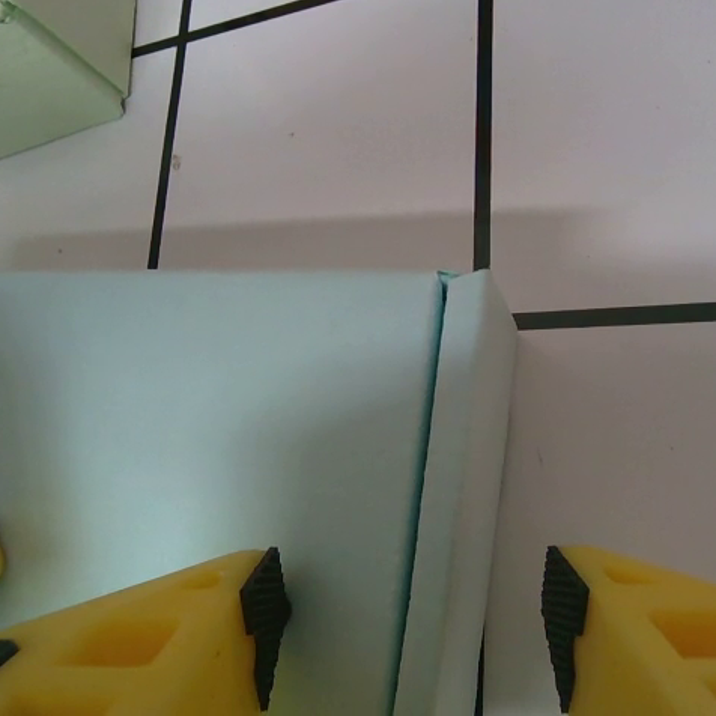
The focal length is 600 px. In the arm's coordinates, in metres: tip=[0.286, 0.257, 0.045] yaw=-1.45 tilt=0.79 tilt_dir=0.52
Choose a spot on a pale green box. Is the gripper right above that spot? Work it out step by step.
Pale green box: pixel (20, 69)
Spot straight below the gripper: (412, 580)
Gap right in the picture ≈ -0.120 m
Gap up in the picture ≈ 0.138 m
Picture right, in the arm's axes = (cos(yaw), sin(yaw)) = (cos(-1.45), sin(-1.45)) = (0.121, -0.993)
Picture up, in the arm's axes = (-sin(yaw), cos(yaw)) = (0.993, 0.121)
Move = gap right * picture right + gap up * picture up = -0.120 * (0.121, -0.993) + 0.138 * (0.993, 0.121) = (0.123, 0.136) m
New position = tip + move = (0.286, 0.257) + (0.123, 0.136) = (0.409, 0.393) m
Distance to move = sqrt(0.123^2 + 0.136^2) = 0.183 m
Lined up (within 0.02 m)? 0.183 >= 0.02, so no
